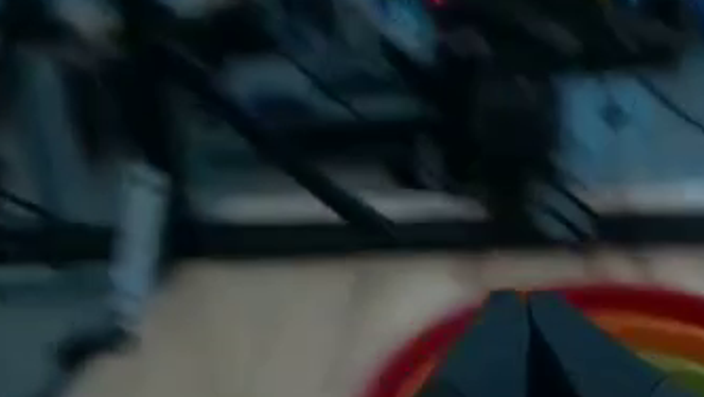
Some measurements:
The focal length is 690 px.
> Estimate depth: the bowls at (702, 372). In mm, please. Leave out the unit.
344
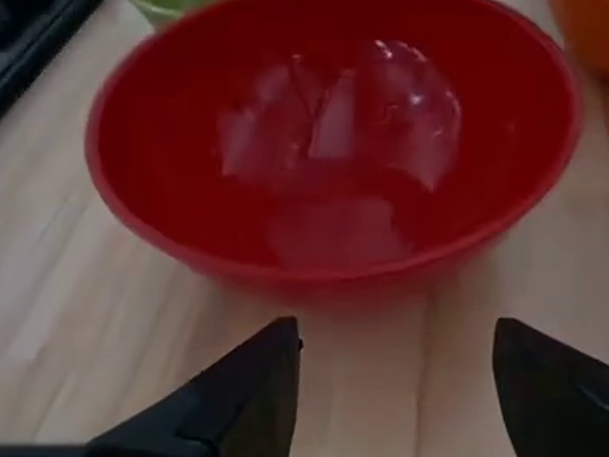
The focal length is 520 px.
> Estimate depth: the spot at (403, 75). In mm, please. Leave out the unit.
360
